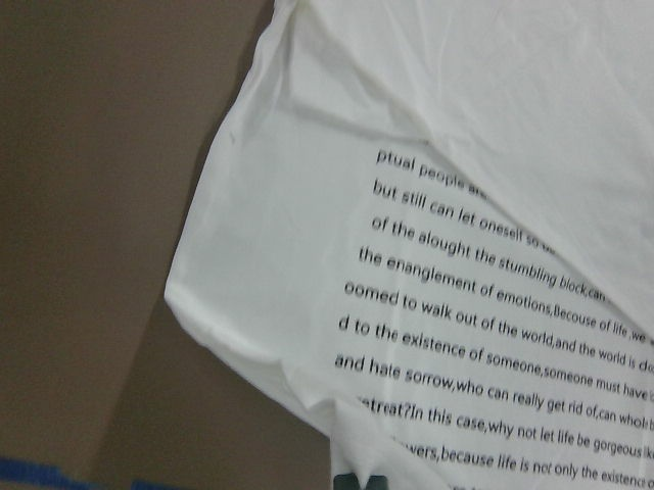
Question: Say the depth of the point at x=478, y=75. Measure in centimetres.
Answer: Roughly 35.8 centimetres.

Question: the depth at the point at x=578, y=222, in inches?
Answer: Around 14.7 inches.

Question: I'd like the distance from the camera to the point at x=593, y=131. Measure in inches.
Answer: Around 15.4 inches.

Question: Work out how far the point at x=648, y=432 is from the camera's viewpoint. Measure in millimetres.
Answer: About 349 millimetres from the camera.

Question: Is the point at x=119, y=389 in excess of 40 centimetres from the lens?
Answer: no

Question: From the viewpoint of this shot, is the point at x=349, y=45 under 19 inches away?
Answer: yes

